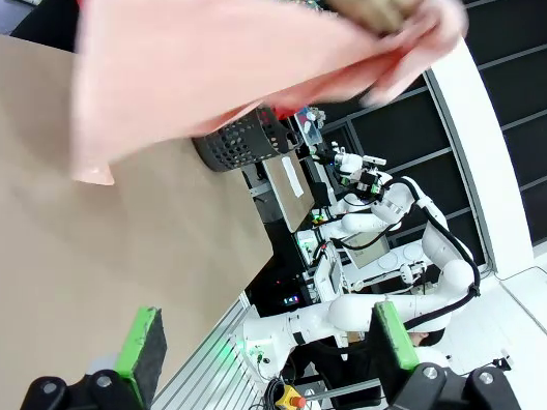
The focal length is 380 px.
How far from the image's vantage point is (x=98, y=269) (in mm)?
494

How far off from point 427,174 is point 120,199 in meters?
4.75

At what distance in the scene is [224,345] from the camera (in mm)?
1018

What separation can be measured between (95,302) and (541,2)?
18.397 feet

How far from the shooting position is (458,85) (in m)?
4.11

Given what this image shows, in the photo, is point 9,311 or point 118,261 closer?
point 9,311

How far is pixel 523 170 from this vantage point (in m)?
4.14

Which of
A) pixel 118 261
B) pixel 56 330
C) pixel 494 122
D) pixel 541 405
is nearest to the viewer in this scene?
pixel 56 330

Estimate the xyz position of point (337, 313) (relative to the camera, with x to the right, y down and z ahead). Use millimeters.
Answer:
(184, 312, 1046)

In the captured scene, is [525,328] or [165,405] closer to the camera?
[165,405]

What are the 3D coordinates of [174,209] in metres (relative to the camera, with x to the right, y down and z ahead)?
(-0.206, 0.010, 0.765)

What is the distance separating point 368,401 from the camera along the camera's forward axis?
2369 mm

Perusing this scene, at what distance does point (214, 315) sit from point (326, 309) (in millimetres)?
446

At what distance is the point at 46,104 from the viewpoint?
488 mm

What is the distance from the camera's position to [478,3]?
375.6 centimetres

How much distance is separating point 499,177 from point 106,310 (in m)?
4.92

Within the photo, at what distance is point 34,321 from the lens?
35.5 cm

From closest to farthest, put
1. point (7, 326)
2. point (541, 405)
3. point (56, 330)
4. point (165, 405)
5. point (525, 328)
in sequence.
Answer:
point (7, 326), point (56, 330), point (165, 405), point (541, 405), point (525, 328)

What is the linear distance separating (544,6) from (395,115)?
2.70 m

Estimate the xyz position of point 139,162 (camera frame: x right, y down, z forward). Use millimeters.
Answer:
(-260, -84, 696)

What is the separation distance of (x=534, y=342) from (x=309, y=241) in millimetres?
2826

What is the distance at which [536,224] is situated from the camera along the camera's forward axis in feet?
13.93

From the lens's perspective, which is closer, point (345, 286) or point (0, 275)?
point (0, 275)
